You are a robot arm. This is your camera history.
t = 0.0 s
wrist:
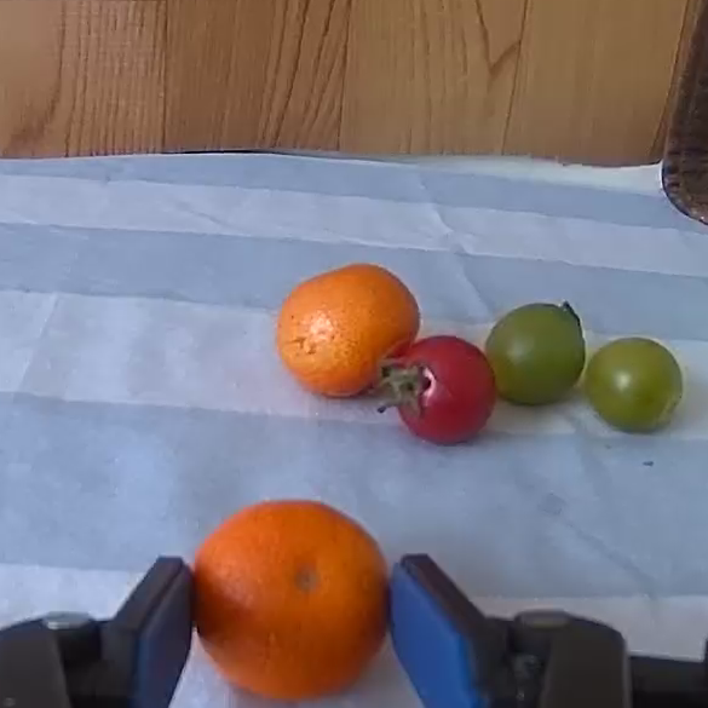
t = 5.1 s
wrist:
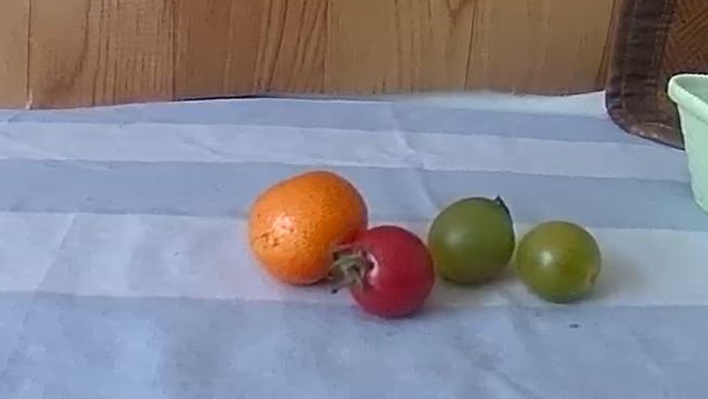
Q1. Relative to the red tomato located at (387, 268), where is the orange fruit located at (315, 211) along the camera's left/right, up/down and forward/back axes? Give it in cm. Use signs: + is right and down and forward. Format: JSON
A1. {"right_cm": -2.3, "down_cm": -1.8, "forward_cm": 0.6}

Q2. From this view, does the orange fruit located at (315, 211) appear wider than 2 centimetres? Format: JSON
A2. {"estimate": true}

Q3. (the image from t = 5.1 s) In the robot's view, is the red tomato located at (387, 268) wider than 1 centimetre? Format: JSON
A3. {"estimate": true}

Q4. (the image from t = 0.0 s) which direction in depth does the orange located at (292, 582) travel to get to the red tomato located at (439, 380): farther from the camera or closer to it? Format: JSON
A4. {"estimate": "farther"}

